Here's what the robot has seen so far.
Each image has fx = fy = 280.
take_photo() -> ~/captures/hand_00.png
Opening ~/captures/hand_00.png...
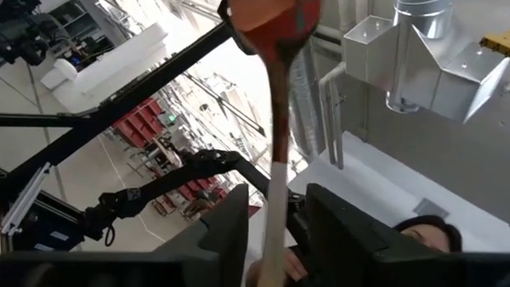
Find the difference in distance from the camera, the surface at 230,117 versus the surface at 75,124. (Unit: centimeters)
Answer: Roughly 425cm.
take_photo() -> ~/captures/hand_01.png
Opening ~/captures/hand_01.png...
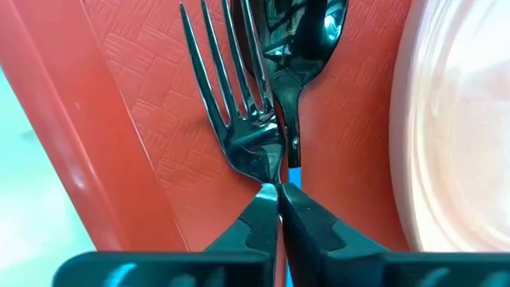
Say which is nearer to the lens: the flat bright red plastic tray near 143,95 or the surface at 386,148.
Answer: I'd say the flat bright red plastic tray near 143,95.
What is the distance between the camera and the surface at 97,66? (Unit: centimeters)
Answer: Its depth is about 10cm.
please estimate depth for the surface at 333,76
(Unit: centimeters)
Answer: It's 11cm away.
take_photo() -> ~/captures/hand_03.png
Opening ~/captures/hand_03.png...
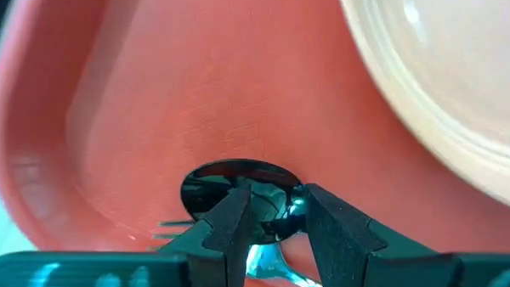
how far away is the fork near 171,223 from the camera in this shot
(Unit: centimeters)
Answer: I'd estimate 14cm.
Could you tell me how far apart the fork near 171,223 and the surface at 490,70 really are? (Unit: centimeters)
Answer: My estimate is 17cm.
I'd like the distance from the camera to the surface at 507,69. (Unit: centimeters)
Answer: 13cm.
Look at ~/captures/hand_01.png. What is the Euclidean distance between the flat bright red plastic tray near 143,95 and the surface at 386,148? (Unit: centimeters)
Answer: About 10cm.
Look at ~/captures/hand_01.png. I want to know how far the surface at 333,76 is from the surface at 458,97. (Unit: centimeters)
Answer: I get 6cm.
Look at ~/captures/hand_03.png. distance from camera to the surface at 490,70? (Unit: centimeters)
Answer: Somewhere near 13cm.
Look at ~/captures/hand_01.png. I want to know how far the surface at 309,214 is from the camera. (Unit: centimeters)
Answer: It's 8cm away.
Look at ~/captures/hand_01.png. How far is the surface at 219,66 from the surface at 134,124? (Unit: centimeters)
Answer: About 4cm, straight-line.
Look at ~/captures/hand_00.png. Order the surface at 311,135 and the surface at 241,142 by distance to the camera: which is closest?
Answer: That's the surface at 311,135.
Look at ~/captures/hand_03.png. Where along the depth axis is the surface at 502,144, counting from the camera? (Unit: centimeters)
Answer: Around 13cm.
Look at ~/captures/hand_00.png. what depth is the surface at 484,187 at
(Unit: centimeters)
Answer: The depth is 251cm.
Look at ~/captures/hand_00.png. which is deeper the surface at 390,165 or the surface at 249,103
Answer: The surface at 249,103 is the farther one.
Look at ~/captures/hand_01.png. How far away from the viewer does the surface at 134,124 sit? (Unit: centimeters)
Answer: The surface at 134,124 sits about 10cm away.
